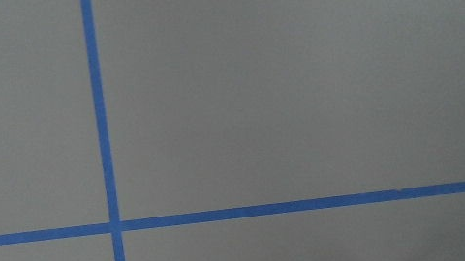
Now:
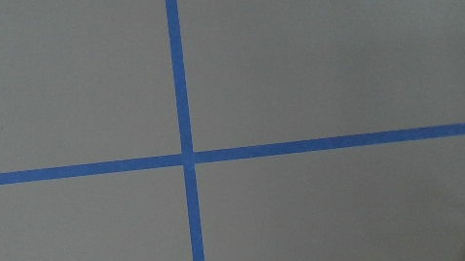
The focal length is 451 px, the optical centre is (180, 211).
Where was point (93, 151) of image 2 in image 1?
[30, 220]
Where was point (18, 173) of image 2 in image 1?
out of view
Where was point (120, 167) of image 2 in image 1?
[55, 235]
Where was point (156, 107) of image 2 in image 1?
[86, 181]
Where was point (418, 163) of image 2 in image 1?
[323, 230]
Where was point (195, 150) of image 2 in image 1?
[121, 219]
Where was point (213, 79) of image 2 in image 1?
[137, 155]
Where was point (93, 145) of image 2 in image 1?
[30, 215]
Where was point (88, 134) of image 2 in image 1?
[25, 206]
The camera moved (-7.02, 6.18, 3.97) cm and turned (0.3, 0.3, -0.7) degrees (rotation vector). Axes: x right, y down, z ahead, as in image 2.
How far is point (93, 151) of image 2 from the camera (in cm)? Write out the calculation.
Same point in image 1: (30, 220)
Lens distortion: small
Without the rotation = (30, 220) rotated by (-0.3, -0.3, 0.7) degrees = (27, 221)
Parallax in y = 221 − 151 = 70 px
Pixels from centre = 221 − 211 = 10 px
Depth = (focal length × move down − pixels from centre × move ahead) / parallax = (451 × 6.18 − 10 × 3.97) / 70 = (2787.18 − 39.7) / 70 = 2747.48 / 70 = 39.2 cm
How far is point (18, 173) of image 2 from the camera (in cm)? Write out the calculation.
Same point in image 1: out of view, so can't triangulate
Estimated depth ≈ 39.4 cm
